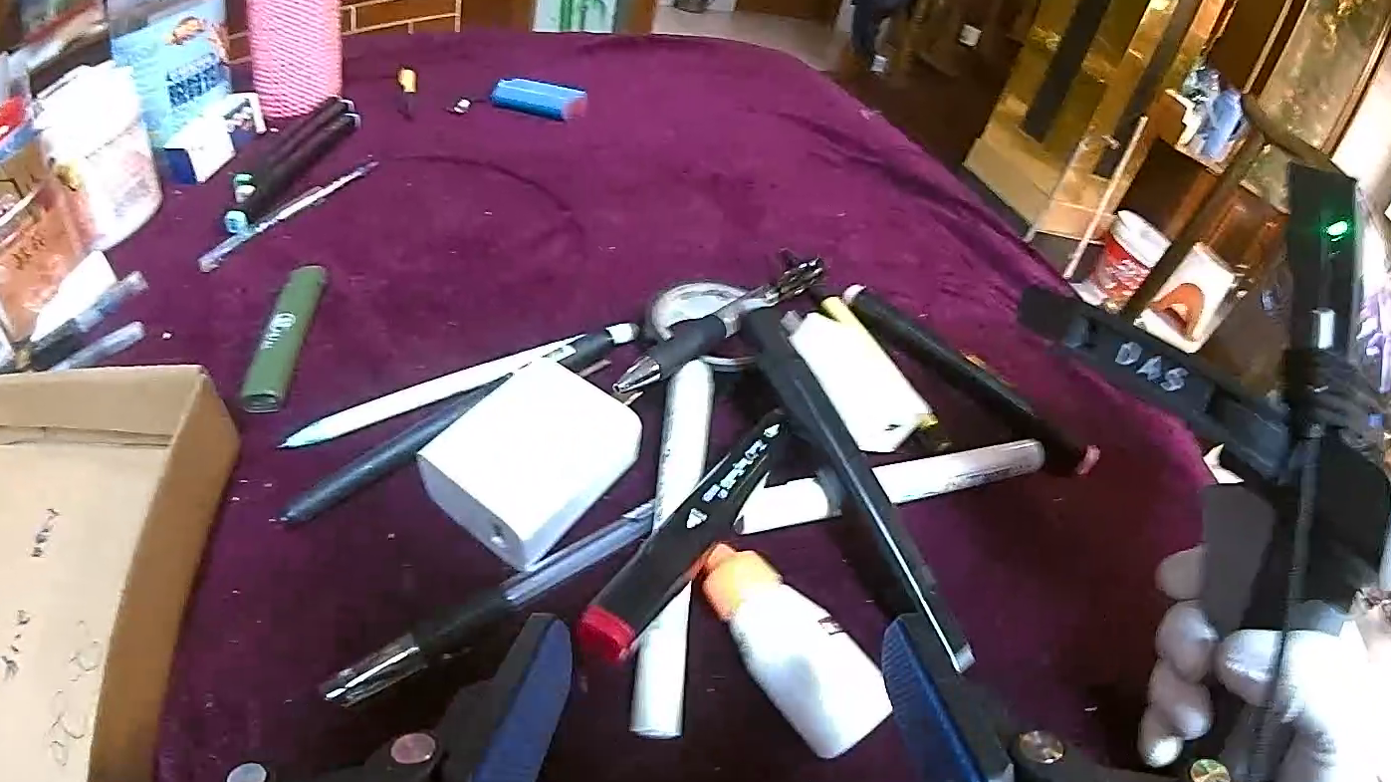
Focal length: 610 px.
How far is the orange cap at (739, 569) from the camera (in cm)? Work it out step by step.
Physical size: about 2.0 cm
Opposite edges: (705, 593), (760, 555)
Size in the image = sqrt((760 - 705)^2 + (593 - 555)^2) = 67 px
Distance from the camera = focal length * physical size / size in the image = 610 * 2.0 / 67 = 18.2 cm
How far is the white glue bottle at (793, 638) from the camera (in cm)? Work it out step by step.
Physical size: about 2.7 cm
Opposite edges: (752, 674), (826, 611)
Size in the image = sqrt((826 - 752)^2 + (674 - 611)^2) = 97 px
Distance from the camera = focal length * physical size / size in the image = 610 * 2.7 / 97 = 17.0 cm
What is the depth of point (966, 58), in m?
2.64
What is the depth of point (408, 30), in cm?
80.4
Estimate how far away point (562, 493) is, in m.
0.17
